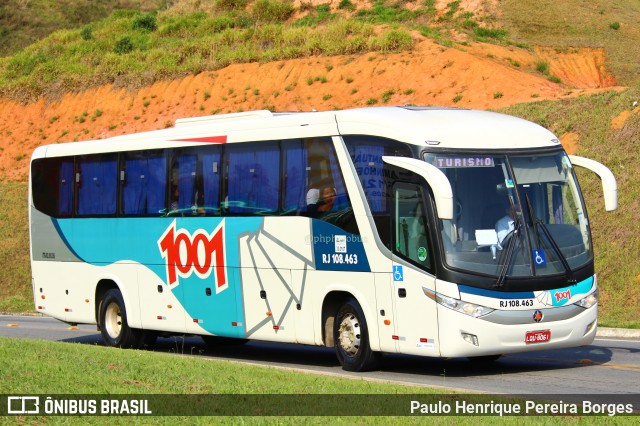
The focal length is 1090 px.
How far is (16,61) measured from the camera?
228ft

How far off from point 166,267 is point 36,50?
56186mm

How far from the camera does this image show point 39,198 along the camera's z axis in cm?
2153

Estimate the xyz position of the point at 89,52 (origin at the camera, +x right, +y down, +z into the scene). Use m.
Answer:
(-14.33, -9.98, 67.69)

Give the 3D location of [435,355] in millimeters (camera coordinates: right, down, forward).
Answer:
(1455, 1795, 13719)

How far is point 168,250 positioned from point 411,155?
586 centimetres

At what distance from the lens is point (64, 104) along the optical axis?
6328 cm

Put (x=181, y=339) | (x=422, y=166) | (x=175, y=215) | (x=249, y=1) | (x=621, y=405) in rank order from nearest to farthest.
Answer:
(x=621, y=405)
(x=422, y=166)
(x=175, y=215)
(x=181, y=339)
(x=249, y=1)

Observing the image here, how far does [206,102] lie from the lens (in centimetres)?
5603

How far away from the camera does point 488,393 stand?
464 inches

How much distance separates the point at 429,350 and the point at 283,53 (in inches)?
1743

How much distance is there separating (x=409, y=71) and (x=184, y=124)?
32346 mm

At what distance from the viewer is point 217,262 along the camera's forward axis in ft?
56.9

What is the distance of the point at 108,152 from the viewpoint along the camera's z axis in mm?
19859

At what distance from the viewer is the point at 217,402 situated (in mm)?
10227

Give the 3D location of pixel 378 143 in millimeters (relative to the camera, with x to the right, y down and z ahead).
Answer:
(784, -931, 14594)

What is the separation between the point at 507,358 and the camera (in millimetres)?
16641

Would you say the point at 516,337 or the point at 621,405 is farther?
the point at 516,337

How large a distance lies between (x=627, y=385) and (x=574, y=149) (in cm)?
2157

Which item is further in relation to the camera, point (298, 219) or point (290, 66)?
point (290, 66)

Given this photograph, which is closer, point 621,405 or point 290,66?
point 621,405

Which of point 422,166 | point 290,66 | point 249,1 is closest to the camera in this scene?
point 422,166

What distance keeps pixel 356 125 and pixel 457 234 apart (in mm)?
2345
